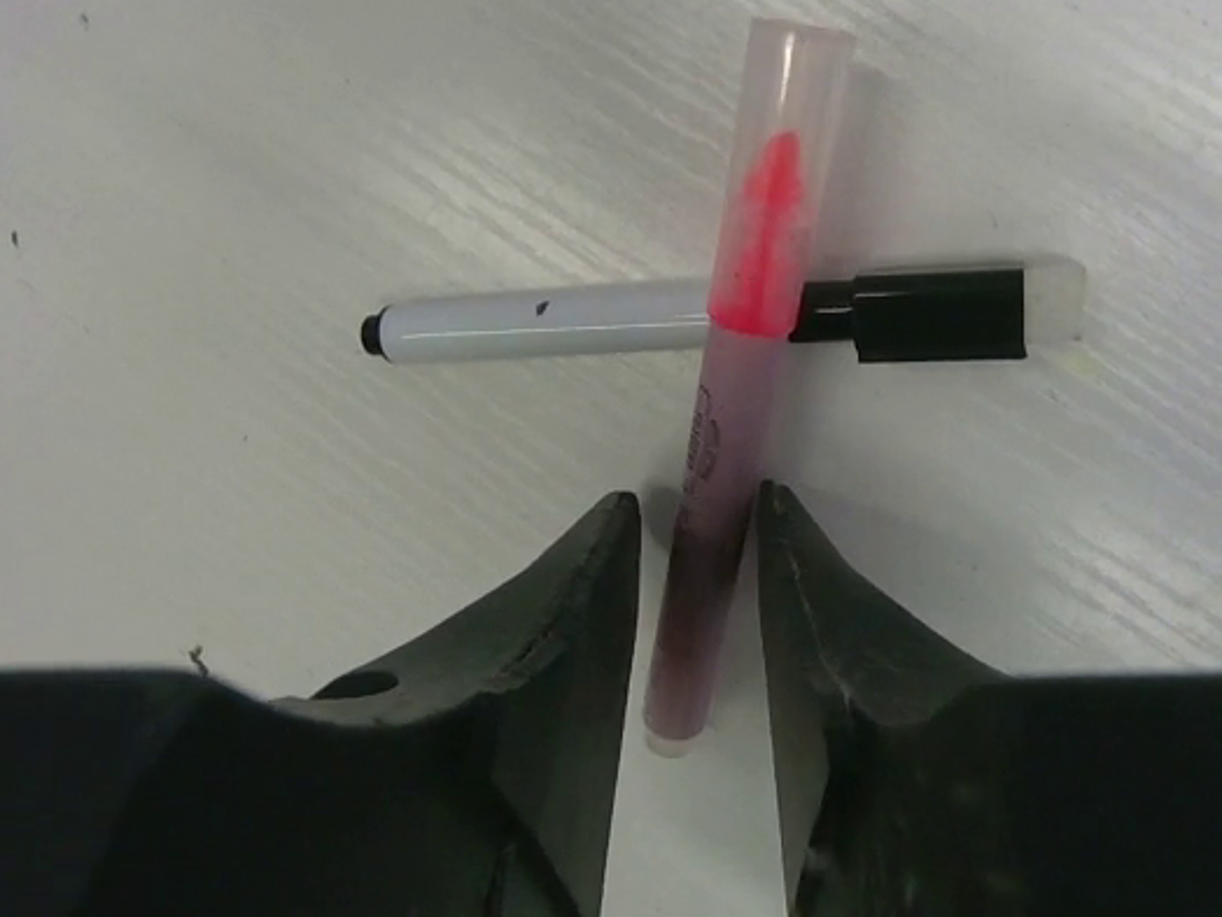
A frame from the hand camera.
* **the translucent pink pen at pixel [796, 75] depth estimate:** 12 cm
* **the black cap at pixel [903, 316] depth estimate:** 12 cm
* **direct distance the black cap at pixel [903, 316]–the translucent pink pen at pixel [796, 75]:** 3 cm
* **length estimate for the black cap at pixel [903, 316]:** 3 cm
